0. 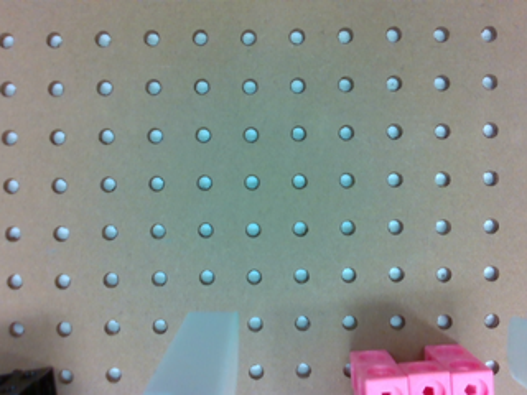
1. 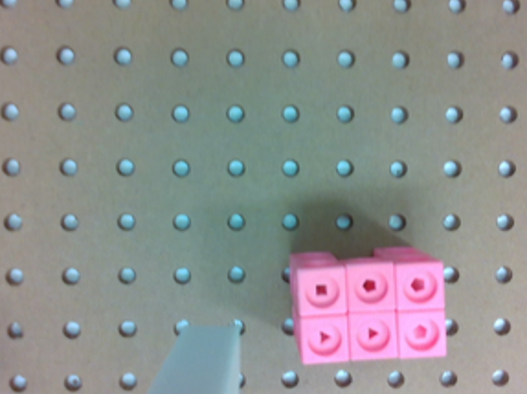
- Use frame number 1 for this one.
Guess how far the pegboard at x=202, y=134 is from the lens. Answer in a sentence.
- That's 0.260 meters.
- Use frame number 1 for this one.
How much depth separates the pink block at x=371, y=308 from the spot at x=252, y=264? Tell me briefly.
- 0.038 meters more distance.
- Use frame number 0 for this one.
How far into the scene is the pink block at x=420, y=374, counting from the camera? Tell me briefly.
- Looks like 0.233 meters.
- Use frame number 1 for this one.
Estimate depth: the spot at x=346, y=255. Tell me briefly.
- Maybe 0.265 meters.
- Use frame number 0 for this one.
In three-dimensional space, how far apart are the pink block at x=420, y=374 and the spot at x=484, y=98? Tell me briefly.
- roughly 0.146 meters
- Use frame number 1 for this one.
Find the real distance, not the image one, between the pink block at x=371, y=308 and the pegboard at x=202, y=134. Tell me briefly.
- About 0.108 meters.
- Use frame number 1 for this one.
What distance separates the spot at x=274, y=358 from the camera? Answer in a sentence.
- It's 0.268 meters away.
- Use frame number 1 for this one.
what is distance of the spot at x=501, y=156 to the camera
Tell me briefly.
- Looks like 0.265 meters.
